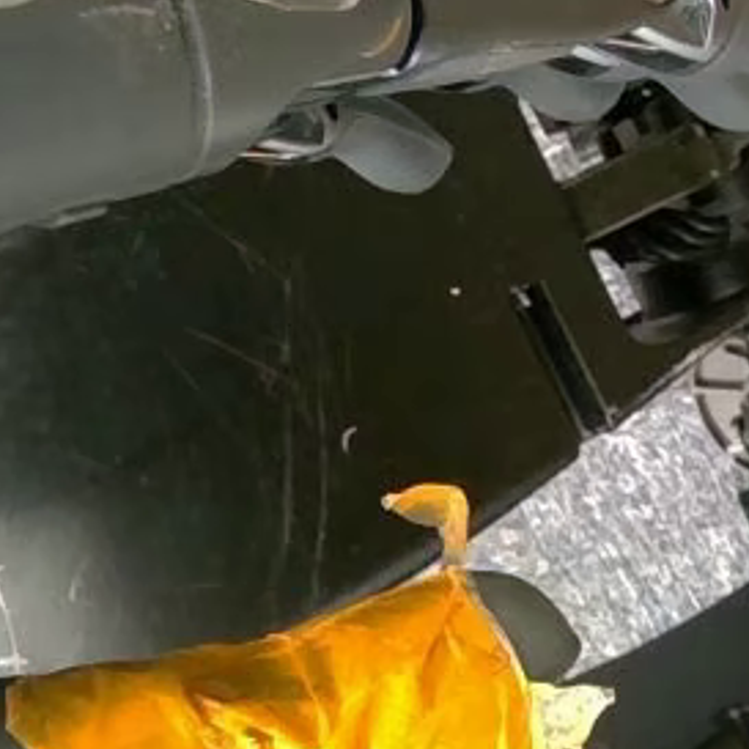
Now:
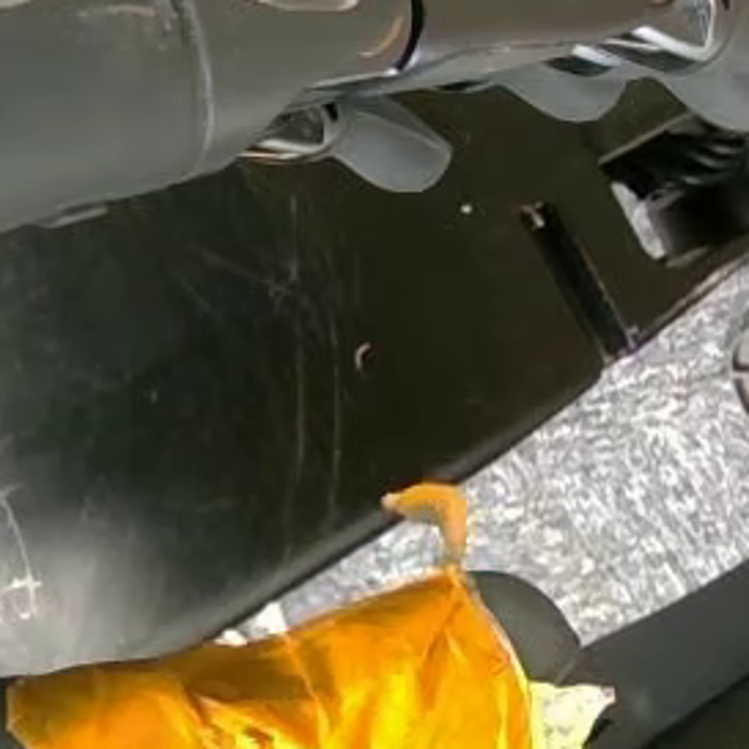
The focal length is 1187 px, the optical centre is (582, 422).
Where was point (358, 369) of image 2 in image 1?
[344, 451]
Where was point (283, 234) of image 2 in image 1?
[276, 316]
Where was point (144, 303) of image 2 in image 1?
[137, 385]
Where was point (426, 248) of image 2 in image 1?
[415, 330]
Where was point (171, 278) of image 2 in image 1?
[164, 361]
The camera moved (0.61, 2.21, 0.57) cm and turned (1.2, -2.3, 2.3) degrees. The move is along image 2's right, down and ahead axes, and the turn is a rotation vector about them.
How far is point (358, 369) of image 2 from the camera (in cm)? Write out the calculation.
Match in image 1: (344, 451)
Lens distortion: small
Corrected for the turn = (344, 451) rotated by (-1.2, 2.3, -2.3) degrees = (395, 484)
Parallax in y = 484 - 369 = 115 px
Pixels from centre = 484 - 422 = 62 px
Depth = (focal length * move down - pixels from centre * move ahead) / parallax = (1187 * 2.21 - 62 * 0.57) / 115 = (2623.27 - 35.34) / 115 = 2587.93 / 115 = 22.5 cm
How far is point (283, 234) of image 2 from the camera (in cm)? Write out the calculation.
Match in image 1: (276, 316)
Lens distortion: small
Corrected for the turn = (276, 316) rotated by (-1.2, 2.3, -2.3) degrees = (323, 353)
Parallax in y = 353 - 234 = 119 px
Pixels from centre = 353 - 422 = -69 px
Depth = (focal length * move down - pixels from centre * move ahead) / parallax = (1187 * 2.21 - (-69) * 0.57) / 119 = (2623.27 - (-39.33)) / 119 = 2662.6 / 119 = 22.4 cm
